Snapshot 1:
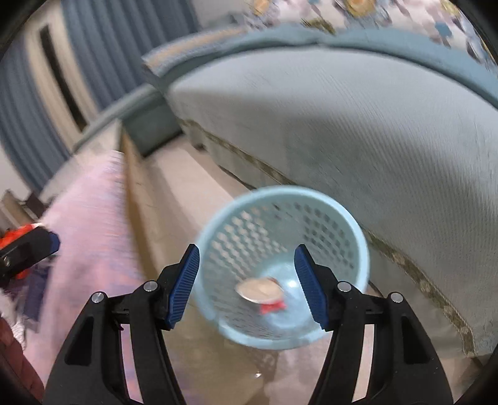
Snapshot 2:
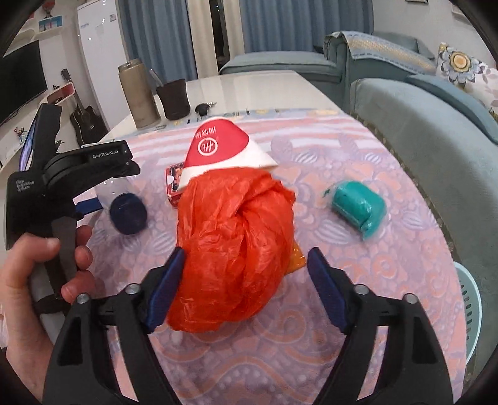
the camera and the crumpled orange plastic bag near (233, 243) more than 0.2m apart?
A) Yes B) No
B

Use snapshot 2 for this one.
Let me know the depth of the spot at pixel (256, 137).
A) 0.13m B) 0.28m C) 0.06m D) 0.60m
B

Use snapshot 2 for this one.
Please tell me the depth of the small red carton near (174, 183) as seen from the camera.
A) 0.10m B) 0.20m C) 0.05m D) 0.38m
B

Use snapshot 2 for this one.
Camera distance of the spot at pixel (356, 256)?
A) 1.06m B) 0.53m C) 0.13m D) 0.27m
C

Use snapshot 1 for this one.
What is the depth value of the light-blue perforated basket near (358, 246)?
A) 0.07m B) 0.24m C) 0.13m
B

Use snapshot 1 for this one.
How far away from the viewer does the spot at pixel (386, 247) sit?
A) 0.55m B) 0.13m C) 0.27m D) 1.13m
C

